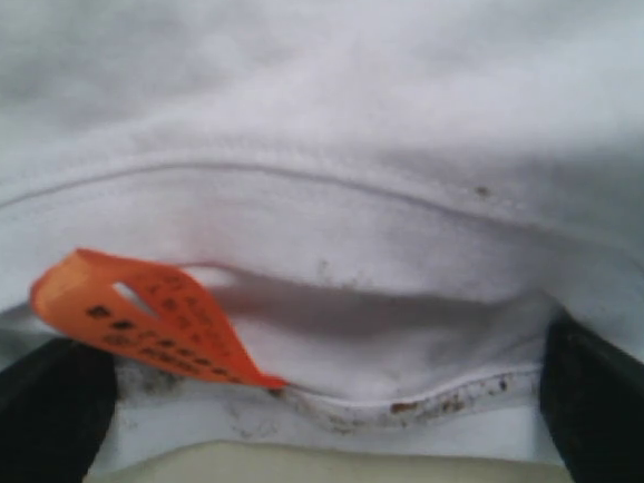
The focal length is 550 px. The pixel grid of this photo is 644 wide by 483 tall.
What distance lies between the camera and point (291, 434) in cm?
12.7

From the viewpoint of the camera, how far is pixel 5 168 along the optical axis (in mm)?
94

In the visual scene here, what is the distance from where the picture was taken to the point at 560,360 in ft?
0.367

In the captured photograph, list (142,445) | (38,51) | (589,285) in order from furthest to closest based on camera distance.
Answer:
(142,445), (589,285), (38,51)

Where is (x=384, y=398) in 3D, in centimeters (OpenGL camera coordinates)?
(1.3, -3.2, -11.2)

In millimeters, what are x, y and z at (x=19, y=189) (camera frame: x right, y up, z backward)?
(-52, 9, -94)

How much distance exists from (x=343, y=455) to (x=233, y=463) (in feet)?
0.086

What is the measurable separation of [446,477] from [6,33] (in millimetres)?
128

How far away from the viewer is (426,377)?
0.114 meters

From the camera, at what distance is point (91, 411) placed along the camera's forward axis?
0.363 ft

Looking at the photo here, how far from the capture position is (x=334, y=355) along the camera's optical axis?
11.3cm

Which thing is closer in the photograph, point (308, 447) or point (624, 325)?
point (624, 325)

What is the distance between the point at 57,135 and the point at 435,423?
94 mm

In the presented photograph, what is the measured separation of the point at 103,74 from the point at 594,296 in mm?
96

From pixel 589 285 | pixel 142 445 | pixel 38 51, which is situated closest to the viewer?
pixel 38 51

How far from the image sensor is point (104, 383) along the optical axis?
11.6 cm

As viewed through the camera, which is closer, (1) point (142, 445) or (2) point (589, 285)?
(2) point (589, 285)

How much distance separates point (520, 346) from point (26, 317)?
0.319 feet

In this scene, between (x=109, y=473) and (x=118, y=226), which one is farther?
(x=109, y=473)

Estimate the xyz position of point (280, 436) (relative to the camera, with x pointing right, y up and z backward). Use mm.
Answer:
(-9, -44, -127)

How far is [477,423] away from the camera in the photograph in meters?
0.122

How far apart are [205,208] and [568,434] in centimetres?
8.3

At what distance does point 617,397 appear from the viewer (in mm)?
94
